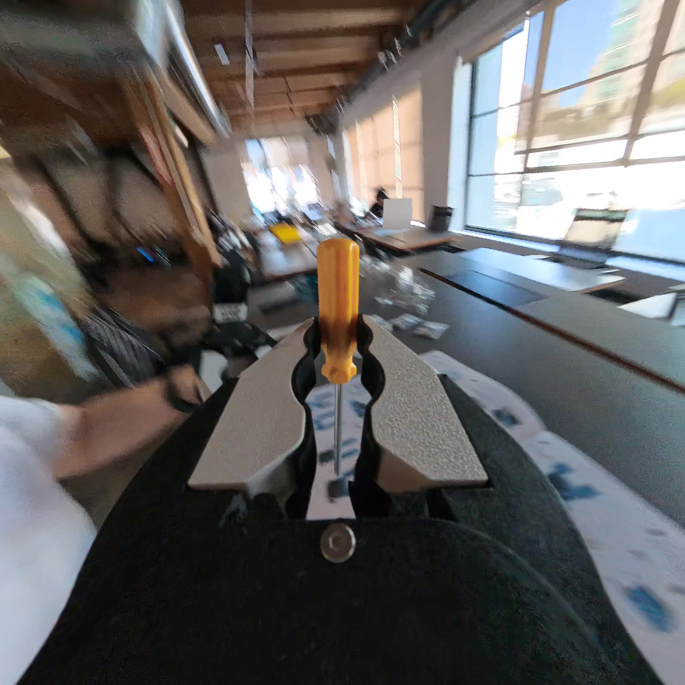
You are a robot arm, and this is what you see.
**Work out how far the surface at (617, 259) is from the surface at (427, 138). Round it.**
about 11 ft

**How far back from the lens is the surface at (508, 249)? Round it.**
about 13 ft

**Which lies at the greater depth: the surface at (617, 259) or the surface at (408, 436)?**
the surface at (617, 259)

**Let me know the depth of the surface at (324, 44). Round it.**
about 14 ft

